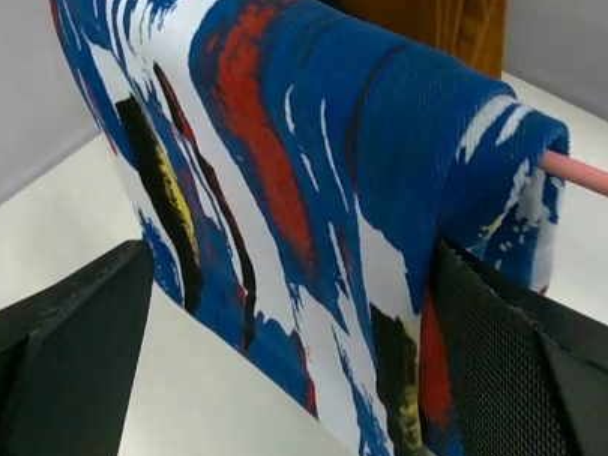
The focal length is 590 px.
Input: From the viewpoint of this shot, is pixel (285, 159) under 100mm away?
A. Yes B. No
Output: B. No
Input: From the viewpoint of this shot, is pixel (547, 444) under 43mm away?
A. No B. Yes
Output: A. No
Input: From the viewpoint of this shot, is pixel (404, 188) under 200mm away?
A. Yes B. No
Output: A. Yes
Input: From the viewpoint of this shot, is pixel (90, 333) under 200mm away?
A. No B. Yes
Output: B. Yes
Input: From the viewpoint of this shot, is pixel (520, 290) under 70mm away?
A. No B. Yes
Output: A. No
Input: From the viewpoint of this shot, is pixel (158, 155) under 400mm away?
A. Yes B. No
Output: A. Yes
